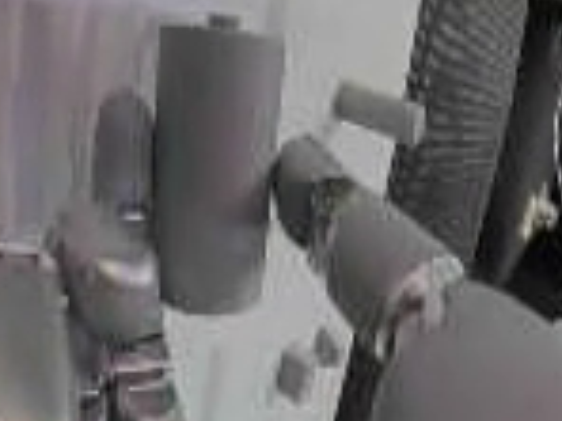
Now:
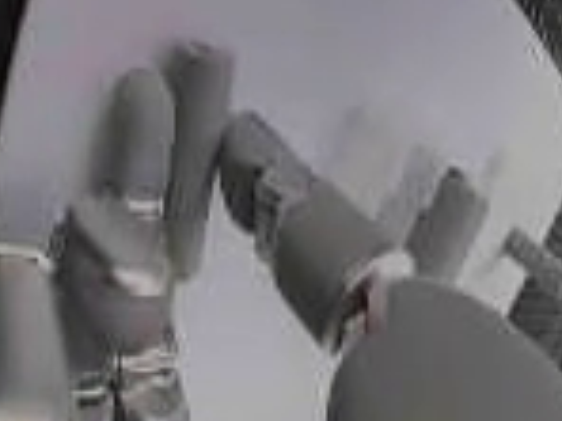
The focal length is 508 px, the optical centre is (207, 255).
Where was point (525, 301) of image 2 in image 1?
[407, 172]
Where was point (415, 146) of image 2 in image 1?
[131, 18]
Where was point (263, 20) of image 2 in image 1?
out of view
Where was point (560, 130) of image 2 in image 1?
out of view
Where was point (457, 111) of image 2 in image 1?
out of view
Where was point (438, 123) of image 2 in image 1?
out of view
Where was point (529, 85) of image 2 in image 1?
out of view
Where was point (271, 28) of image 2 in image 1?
out of view
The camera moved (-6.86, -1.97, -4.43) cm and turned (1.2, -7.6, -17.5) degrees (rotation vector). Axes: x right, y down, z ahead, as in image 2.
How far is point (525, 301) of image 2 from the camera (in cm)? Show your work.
Same point in image 1: (407, 172)
Lens distortion: too large to triangulate
Depth ≈ 38.0 cm
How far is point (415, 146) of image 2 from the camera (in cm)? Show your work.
Same point in image 1: (131, 18)
Lens distortion: too large to triangulate
Depth ≈ 18.9 cm
